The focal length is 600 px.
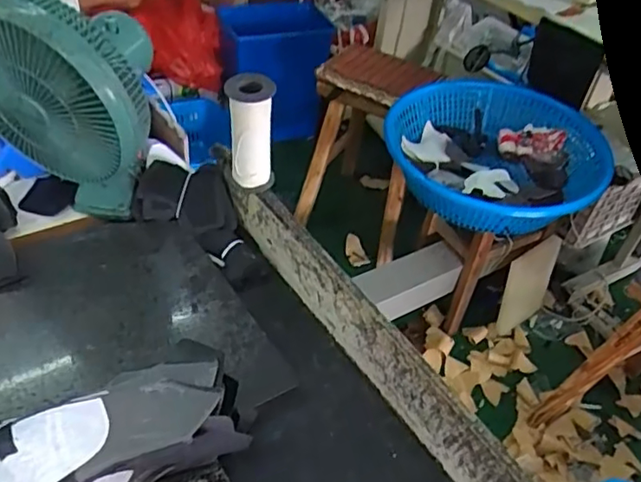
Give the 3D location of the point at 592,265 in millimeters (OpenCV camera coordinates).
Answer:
(931, 84, 2051)

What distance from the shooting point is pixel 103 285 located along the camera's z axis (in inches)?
29.48

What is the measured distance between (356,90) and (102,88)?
112.4cm

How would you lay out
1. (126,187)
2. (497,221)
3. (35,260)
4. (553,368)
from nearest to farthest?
1. (35,260)
2. (126,187)
3. (497,221)
4. (553,368)

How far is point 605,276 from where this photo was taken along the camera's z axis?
1.973m

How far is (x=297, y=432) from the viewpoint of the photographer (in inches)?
25.52

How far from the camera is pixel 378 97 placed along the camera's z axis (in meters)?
1.711

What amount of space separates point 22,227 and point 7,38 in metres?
0.314

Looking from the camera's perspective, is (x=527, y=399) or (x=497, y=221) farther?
(x=527, y=399)

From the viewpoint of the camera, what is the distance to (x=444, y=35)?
2525mm

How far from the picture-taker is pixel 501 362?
168.5 cm

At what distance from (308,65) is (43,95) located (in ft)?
6.367

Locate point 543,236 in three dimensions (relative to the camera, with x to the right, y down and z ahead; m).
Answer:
(0.638, -0.014, 1.717)

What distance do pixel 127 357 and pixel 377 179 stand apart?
67.95 inches

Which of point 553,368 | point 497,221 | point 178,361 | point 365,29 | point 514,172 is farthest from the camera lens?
point 365,29

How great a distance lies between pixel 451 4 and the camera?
2.436 m

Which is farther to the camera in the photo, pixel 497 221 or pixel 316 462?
pixel 497 221

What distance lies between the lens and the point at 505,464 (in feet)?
1.818

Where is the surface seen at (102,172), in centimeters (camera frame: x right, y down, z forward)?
(-27.8, -8.8, 76.7)

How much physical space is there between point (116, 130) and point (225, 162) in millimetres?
180

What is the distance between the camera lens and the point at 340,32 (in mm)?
2358

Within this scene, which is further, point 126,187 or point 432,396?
point 126,187

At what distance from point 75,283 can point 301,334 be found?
29.2cm
